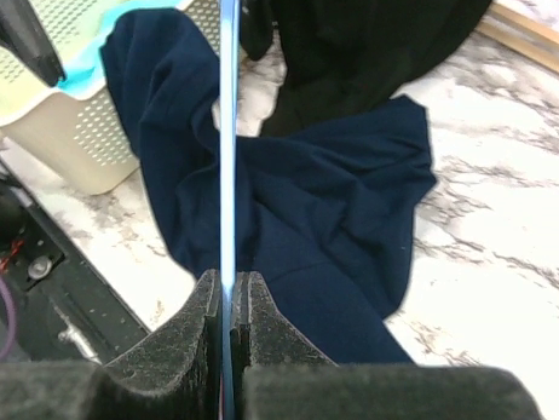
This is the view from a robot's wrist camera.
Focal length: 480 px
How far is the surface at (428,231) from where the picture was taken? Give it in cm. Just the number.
53.5
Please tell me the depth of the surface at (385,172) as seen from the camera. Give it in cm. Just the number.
51.2
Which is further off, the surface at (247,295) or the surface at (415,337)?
surface at (415,337)
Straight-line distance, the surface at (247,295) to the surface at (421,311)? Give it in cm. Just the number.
42.4
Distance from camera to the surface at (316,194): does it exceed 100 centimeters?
no
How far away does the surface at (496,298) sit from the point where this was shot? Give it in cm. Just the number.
49.3
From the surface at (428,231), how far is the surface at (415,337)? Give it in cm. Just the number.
11.7
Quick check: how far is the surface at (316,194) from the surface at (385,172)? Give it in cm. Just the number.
7.8
